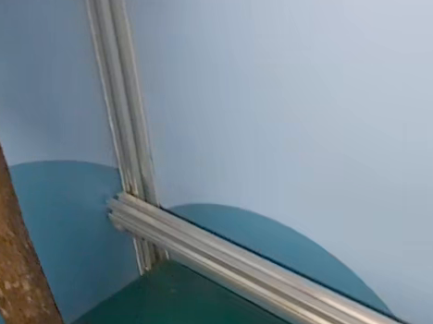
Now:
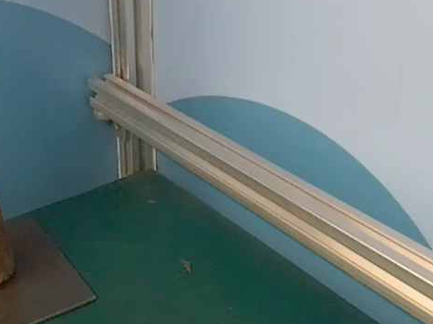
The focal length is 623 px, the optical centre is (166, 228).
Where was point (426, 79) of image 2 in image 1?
[366, 195]
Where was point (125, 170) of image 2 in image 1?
[145, 264]
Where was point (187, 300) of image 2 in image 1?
out of view
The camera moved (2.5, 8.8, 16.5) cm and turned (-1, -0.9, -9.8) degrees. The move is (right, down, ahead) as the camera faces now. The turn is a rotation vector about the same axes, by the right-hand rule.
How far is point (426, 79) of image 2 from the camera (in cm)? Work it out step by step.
In image 1: (366, 195)
Lens distortion: small, but non-square pixels can throw off triangulation
Estimated depth ≈ 42.4 cm
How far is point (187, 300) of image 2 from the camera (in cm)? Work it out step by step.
In image 1: out of view, so can't triangulate
Estimated depth ≈ 52.4 cm
